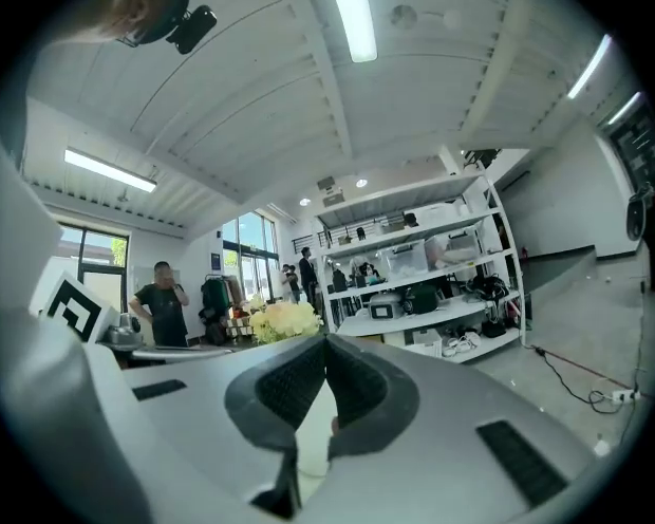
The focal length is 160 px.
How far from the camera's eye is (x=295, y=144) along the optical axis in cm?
167.5

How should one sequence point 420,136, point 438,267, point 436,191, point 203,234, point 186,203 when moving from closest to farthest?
point 438,267 → point 436,191 → point 420,136 → point 186,203 → point 203,234

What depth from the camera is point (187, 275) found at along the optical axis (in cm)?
279.1

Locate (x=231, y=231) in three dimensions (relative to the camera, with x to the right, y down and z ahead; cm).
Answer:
(-295.7, -92.0, 444.0)

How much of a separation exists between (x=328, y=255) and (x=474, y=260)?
1.340 meters

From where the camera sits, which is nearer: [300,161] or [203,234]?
[300,161]

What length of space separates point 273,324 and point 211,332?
3.460 meters

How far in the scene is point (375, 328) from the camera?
1.342 m

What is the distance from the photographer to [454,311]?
1.167 metres

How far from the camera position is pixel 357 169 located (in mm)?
2025

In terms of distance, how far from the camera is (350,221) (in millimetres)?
1957

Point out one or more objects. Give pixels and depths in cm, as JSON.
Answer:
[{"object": "flowers", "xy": [285, 320], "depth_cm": 25.6}]

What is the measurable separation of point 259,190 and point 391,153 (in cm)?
207.4

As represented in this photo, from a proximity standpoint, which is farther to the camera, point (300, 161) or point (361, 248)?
point (300, 161)

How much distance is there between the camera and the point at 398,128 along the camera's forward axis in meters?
1.625

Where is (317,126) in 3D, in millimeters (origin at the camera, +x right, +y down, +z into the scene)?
(-112, -1548, 1475)

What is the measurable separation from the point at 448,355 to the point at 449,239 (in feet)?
3.391

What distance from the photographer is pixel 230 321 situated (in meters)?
2.765
